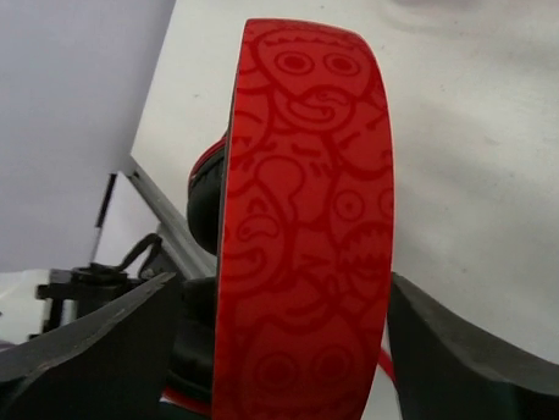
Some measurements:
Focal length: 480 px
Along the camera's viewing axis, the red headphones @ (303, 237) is 10cm out.
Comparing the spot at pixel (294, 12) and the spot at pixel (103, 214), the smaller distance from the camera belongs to the spot at pixel (294, 12).
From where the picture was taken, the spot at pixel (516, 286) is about 26cm away.
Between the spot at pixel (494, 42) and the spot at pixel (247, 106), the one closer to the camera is the spot at pixel (247, 106).
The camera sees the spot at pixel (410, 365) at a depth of 11cm.
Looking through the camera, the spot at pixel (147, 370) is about 11cm away.
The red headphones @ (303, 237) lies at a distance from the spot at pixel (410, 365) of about 4cm.
